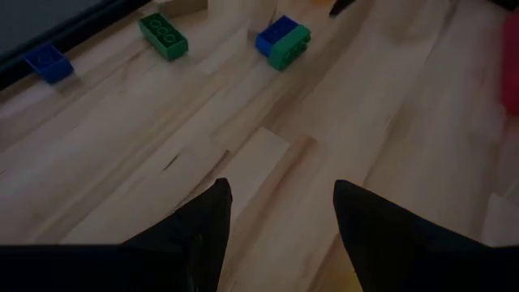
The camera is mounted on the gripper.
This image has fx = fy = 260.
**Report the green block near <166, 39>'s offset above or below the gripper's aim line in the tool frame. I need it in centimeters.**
up 7.2 centimeters

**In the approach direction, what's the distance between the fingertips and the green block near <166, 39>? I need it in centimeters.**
26.2 centimeters

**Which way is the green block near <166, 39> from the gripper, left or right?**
left

